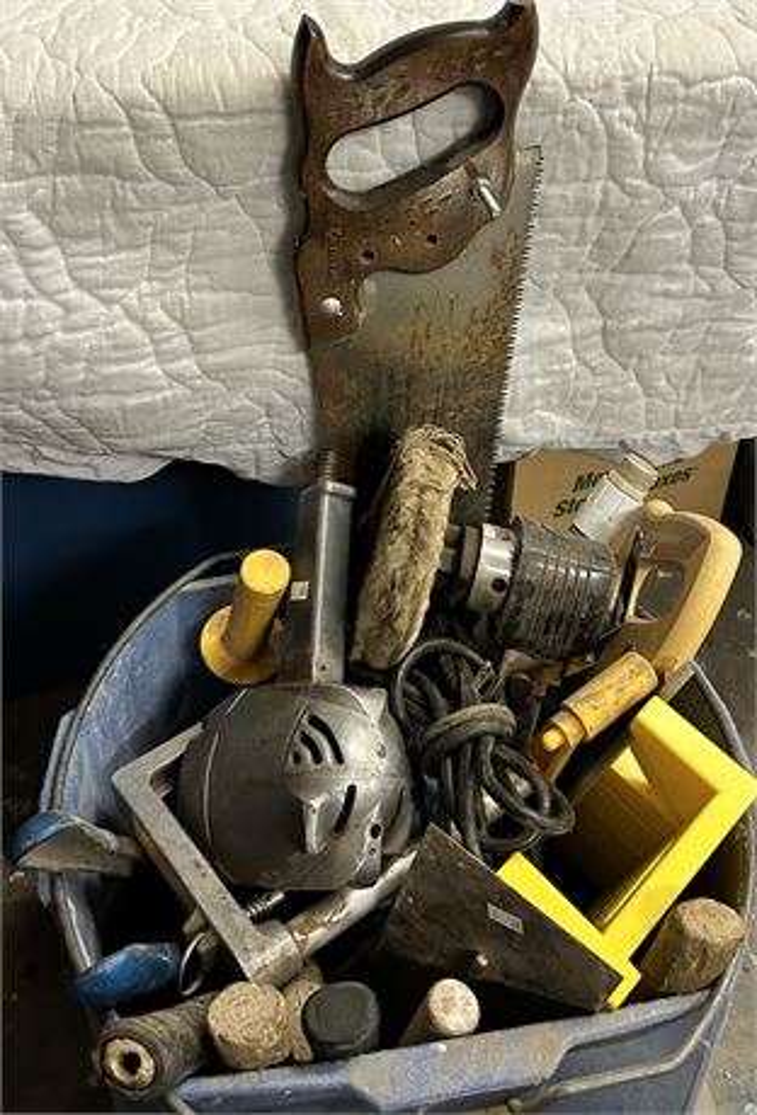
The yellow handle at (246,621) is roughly 0.04 m across.
